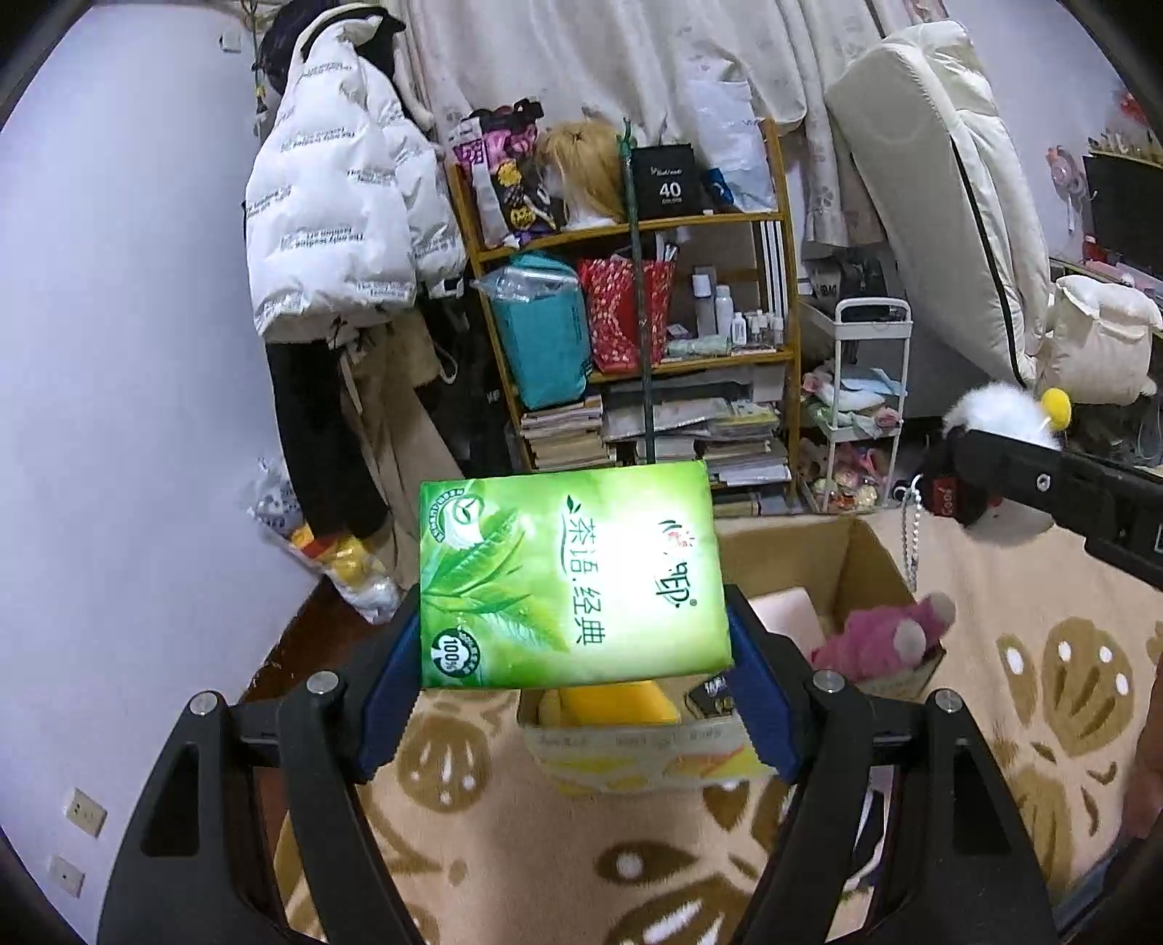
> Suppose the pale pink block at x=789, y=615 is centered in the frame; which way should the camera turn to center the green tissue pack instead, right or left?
left
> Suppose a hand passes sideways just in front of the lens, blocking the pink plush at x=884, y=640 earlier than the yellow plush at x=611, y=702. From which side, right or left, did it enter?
right
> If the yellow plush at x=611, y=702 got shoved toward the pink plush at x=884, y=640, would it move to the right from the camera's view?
yes
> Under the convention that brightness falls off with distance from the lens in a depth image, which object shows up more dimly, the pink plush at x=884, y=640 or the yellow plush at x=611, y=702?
the yellow plush
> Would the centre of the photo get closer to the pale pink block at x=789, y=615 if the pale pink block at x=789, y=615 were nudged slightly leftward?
yes
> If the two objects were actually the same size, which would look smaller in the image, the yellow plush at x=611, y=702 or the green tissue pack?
the yellow plush
